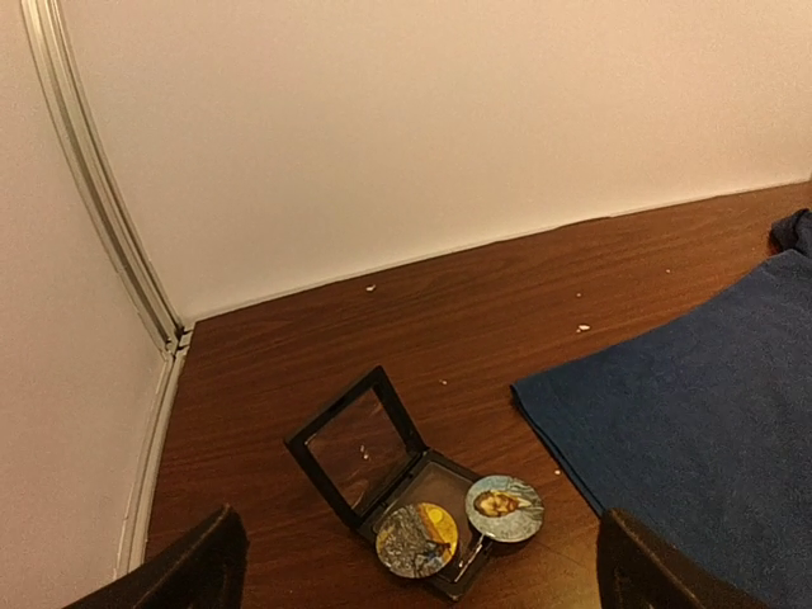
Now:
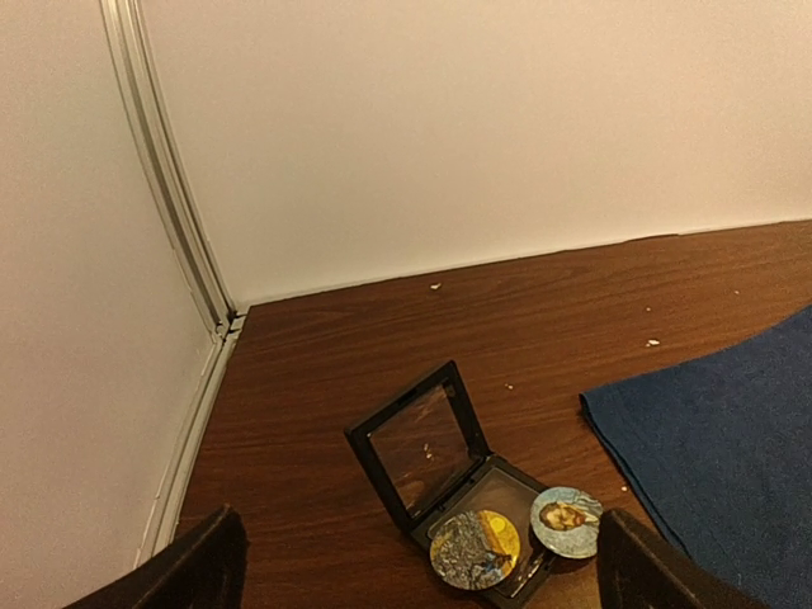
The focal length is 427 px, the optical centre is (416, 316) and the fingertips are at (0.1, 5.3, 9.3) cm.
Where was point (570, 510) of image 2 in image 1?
[504, 497]
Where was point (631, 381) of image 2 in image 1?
[561, 368]
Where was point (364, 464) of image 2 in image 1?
[306, 470]
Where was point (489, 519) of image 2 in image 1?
[427, 511]
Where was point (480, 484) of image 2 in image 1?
[418, 478]
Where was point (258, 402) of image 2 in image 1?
[210, 416]
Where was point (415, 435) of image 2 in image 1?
[353, 438]
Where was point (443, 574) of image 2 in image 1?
[389, 565]
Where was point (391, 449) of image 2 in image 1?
[330, 453]
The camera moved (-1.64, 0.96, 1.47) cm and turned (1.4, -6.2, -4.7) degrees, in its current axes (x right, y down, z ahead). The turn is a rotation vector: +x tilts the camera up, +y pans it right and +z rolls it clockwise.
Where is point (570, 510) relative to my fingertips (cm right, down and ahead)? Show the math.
Match in image 1: (504, 497)
Lens distortion: too large to triangulate
Estimated depth ~ 19.1 cm
Right of the camera ~ 7.8 cm
Down from the camera ~ 9.8 cm
Offset = (right, down, depth) - fingertips = (7.8, 9.8, 19.1) - (0.1, 5.3, 9.3) = (7.7, 4.5, 9.8) cm
Would the fingertips close on that exact spot? no
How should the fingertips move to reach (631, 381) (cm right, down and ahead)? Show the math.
Match in image 1: (561, 368)
Lens distortion: too large to triangulate
Estimated depth ~ 26.7 cm
Right of the camera ~ 14.8 cm
Down from the camera ~ 4.5 cm
Offset = (right, down, depth) - fingertips = (14.8, 4.5, 26.7) - (0.1, 5.3, 9.3) = (14.7, -0.8, 17.4) cm
Would the fingertips close on that exact spot? no
